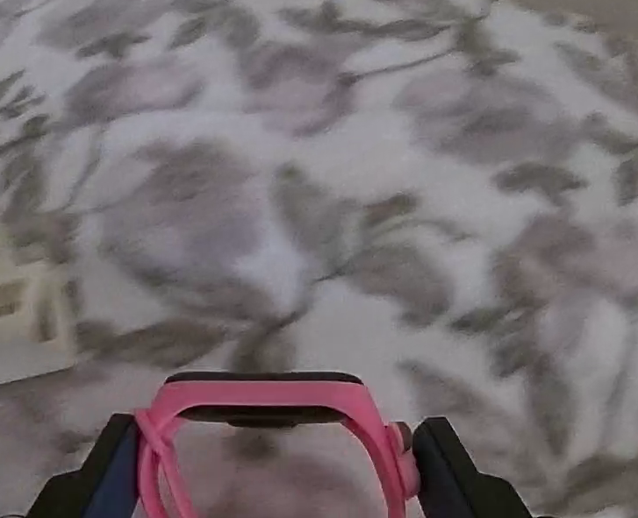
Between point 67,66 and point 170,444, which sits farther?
point 67,66

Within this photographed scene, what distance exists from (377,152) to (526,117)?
0.070 metres

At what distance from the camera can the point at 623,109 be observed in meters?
0.218

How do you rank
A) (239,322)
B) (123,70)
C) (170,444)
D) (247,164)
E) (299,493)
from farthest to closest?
(123,70) > (247,164) > (239,322) > (299,493) > (170,444)

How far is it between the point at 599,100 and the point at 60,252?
24.0 cm

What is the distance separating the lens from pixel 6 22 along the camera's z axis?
27.1cm

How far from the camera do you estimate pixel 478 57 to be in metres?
0.232

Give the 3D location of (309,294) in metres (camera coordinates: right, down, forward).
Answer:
(-0.003, 0.011, 0.175)

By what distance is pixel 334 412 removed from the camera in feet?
0.369

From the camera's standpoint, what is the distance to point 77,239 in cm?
17.8

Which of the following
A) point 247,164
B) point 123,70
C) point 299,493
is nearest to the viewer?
point 299,493

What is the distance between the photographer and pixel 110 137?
8.33 inches

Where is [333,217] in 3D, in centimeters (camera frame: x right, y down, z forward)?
(0.5, -1.3, 17.2)

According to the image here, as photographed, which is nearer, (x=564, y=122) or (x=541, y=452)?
(x=541, y=452)

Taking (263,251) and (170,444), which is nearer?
(170,444)

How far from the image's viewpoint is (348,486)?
0.480 ft

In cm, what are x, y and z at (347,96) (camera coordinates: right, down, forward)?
(1.2, -6.8, 22.0)

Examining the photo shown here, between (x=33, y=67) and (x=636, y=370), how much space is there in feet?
0.995

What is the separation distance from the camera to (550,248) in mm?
182

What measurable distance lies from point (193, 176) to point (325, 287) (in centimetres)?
6.2

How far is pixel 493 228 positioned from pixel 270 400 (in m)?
0.112

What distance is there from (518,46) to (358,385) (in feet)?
0.660

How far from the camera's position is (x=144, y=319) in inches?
6.80
